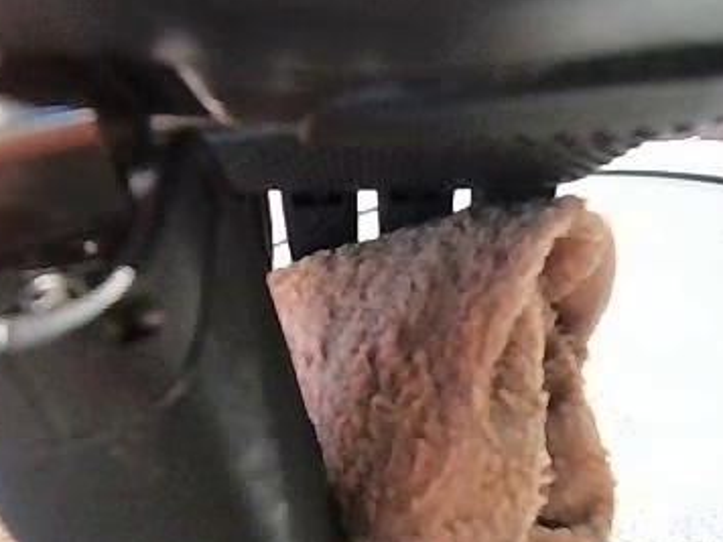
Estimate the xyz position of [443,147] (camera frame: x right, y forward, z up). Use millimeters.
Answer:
(8, 67, 13)

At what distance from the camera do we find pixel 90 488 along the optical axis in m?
0.062

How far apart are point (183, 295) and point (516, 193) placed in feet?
0.139

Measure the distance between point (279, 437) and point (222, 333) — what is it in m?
0.017

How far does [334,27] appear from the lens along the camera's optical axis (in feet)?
0.169

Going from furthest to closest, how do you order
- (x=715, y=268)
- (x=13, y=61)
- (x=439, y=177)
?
(x=715, y=268) > (x=439, y=177) > (x=13, y=61)

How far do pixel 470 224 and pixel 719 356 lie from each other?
0.602 meters

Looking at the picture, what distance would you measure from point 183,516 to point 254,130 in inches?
1.69

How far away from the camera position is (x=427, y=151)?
0.067 m

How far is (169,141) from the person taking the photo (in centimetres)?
6.2

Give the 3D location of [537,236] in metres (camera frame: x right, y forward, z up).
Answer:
(0.021, 0.077, 0.004)

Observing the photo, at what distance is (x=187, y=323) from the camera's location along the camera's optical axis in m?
0.060

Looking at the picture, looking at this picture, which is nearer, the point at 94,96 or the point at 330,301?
the point at 94,96

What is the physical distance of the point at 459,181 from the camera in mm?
76

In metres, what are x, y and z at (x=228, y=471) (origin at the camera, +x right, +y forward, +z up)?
(-0.015, 0.068, -0.023)

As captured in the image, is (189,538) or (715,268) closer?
(189,538)

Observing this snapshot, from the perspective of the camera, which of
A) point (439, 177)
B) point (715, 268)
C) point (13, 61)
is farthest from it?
point (715, 268)

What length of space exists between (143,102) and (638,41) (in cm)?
4.3

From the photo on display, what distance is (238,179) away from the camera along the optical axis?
0.072m

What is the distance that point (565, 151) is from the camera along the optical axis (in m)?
0.068

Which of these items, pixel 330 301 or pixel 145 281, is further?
pixel 330 301

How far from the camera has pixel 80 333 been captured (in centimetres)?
5.4

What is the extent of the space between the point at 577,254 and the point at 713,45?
29 millimetres
